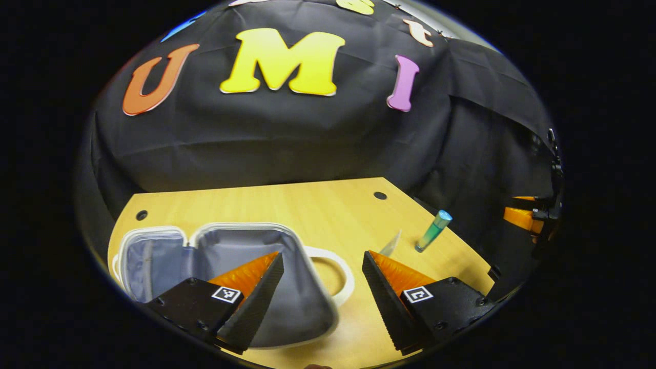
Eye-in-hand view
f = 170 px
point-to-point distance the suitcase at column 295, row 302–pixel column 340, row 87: 650 mm.
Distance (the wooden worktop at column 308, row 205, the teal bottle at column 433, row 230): 367 mm.
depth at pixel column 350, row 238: 399 mm.
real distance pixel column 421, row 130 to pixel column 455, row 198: 572 mm.
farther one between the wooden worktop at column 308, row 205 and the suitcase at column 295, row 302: The wooden worktop.
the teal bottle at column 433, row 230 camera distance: 333 mm.
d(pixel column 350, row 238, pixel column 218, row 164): 471 mm.
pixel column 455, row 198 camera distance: 812 mm.
